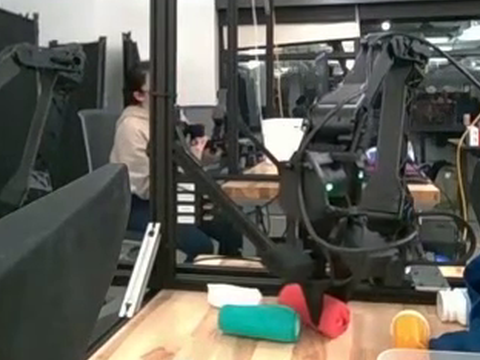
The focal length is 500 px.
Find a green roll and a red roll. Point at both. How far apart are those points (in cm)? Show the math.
Green roll: pixel (266, 322), depth ≈ 62.0 cm
Red roll: pixel (336, 314), depth ≈ 63.8 cm
Gap across the image ≈ 8.8 cm
Depth gap = 63.8 − 62.0 = 1.8 cm
Distance = √(gap across the image² + depth gap²) = √(8.8² + 1.8²) = 9.0 cm
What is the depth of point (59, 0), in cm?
368.9
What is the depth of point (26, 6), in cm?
370.2
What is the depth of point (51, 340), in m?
0.076
